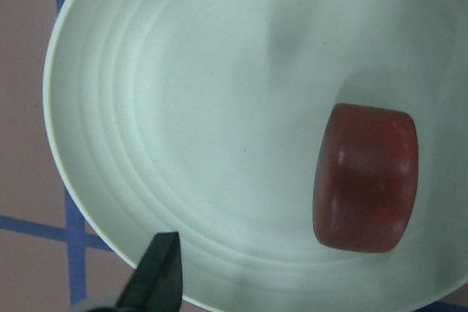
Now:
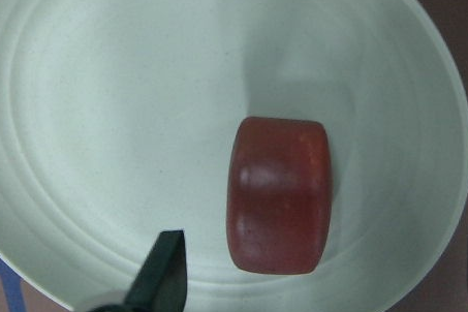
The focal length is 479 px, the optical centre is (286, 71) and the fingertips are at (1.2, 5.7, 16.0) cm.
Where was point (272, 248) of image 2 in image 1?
[361, 227]
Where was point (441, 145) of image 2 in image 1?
out of view
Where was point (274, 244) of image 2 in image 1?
[363, 223]
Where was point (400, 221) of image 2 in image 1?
[467, 211]
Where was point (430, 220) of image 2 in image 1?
out of view
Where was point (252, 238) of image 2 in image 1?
[344, 216]
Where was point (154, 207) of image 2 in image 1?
[233, 184]
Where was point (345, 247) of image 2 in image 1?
[409, 233]
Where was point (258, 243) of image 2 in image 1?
[349, 221]
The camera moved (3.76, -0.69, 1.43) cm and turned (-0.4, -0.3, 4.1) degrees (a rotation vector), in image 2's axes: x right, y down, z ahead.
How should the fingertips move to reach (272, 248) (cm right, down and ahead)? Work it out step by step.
In image 1: (361, 227)
Lens distortion: small
Without the rotation = (361, 227) rotated by (0.4, 0.3, -4.1) degrees = (374, 218)
Disparity in x = 374 − 272 = 102 px
Pixels from centre = 374 − 286 = 88 px
Depth = (focal length × move right − pixels from centre × move ahead) / disparity = (479 × 3.76 − 88 × 1.43) / 102 = (1801.04 − 125.84) / 102 = 1675.2 / 102 = 16.4 cm
Right of the camera = (x − centre x) × depth / focal length = (272 − 286) × 16.4 / 479 = -0.5 cm
Down from the camera = (y − centre y) × depth / focal length = (248 − 71) × 16.4 / 479 = 6.1 cm
Offset = (right, down, depth) − fingertips = (-0.5, 6.1, 16.4) − (1.2, 5.7, 16.0) = (-1.7, 0.4, 0.4) cm
Would the fingertips close on that exact spot? yes
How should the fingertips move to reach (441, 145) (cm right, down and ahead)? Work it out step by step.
In image 1: out of view, so can't triangulate
Depth ≈ 17.0 cm
Right of the camera = (x − centre x) × depth / focal length = (441 − 286) × 17.0 / 479 = 5.5 cm
Down from the camera = (y − centre y) × depth / focal length = (145 − 71) × 17.0 / 479 = 2.6 cm
Offset = (right, down, depth) − fingertips = (5.5, 2.6, 17.0) − (1.2, 5.7, 16.0) = (4.3, -3.1, 1.0) cm
Would the fingertips close on that exact spot? no
